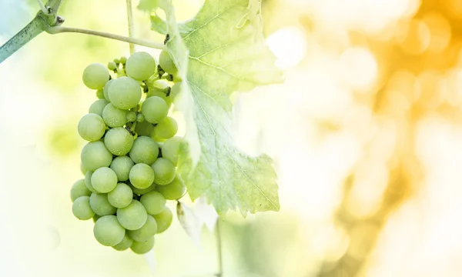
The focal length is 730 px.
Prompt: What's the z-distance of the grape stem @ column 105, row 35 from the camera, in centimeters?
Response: Close to 36.8 centimeters.

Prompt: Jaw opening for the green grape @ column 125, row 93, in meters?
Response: About 0.016 meters, judging by the image.

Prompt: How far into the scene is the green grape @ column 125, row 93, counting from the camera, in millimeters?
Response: Approximately 369 millimeters.

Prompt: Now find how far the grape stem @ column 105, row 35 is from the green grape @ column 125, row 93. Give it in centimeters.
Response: Somewhere around 3.1 centimeters.

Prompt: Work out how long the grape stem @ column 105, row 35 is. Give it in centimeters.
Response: I'd say 6.0 centimeters.

